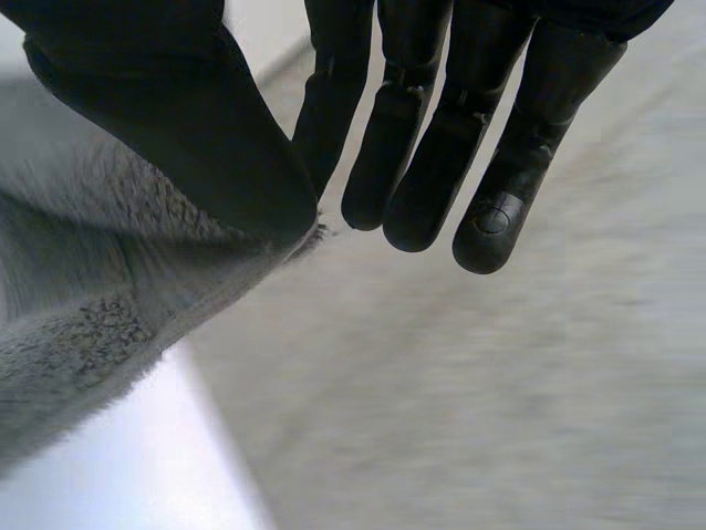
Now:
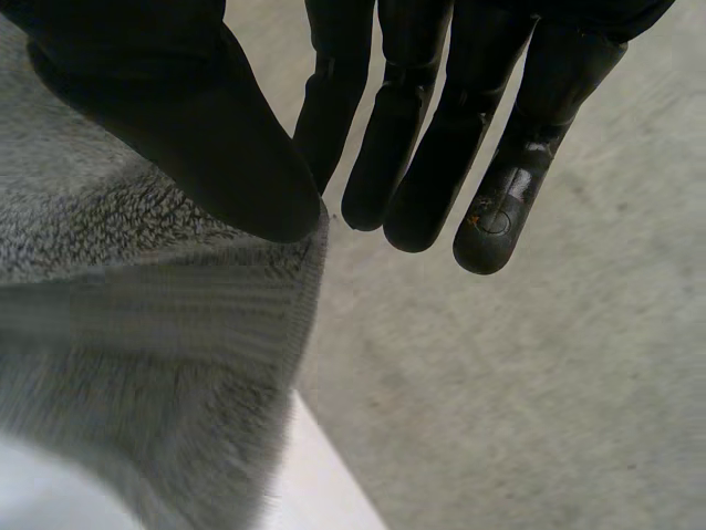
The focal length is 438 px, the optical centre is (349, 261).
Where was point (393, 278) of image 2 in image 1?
[476, 512]
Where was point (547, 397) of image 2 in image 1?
out of view
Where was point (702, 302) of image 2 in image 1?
out of view
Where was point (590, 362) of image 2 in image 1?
out of view
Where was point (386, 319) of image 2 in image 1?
out of view
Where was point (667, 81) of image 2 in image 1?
out of view
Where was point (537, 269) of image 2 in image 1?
[684, 507]
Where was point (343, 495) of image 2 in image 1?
out of view
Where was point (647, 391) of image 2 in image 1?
out of view
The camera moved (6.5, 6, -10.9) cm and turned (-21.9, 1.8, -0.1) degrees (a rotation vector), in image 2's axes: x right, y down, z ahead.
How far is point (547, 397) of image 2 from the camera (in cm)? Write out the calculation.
Same point in image 1: out of view, so can't triangulate
Estimated depth: about 65.8 cm
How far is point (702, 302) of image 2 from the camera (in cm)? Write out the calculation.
Same point in image 1: out of view, so can't triangulate
Estimated depth: about 59.9 cm
